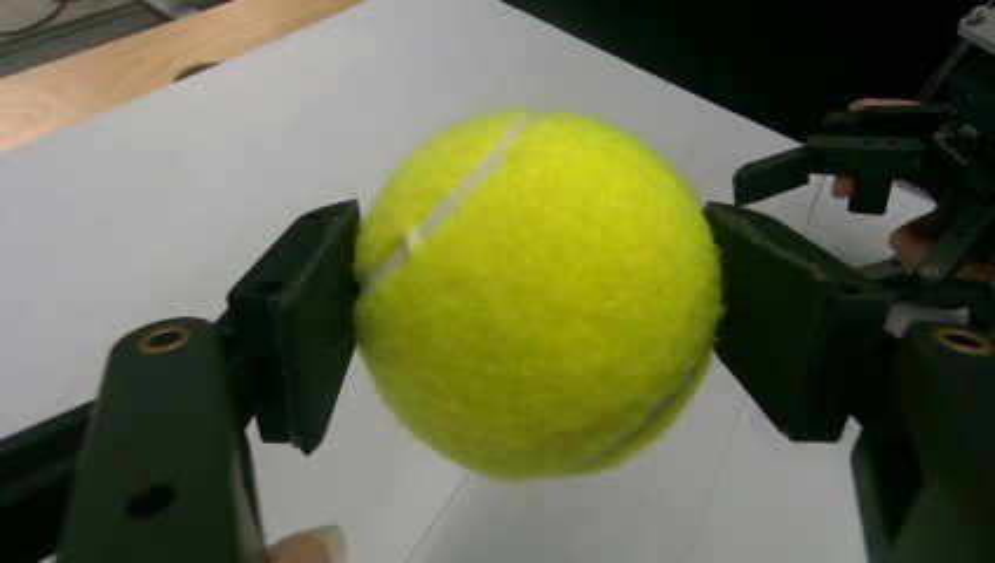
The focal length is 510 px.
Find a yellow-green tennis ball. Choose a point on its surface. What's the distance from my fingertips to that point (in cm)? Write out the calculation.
Where the fingertips would meet: at (519, 259), depth ~ 10.8 cm
Yellow-green tennis ball: at (540, 301), depth ~ 7.9 cm
Ahead = object depth - fingertip depth = 7.9 - 10.8 = -2.9 cm
Right of the fingertips ~ 0.2 cm
Down from the fingertips ~ 0.8 cm
Total distance = sqrt(ahead**2 + right**2 + down**2) = sqrt((-2.9)**2 + 0.2**2 + 0.8**2) = 3.0 cm
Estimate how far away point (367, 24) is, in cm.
41.7
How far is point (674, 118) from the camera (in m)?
0.413
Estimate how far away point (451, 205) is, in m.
0.083
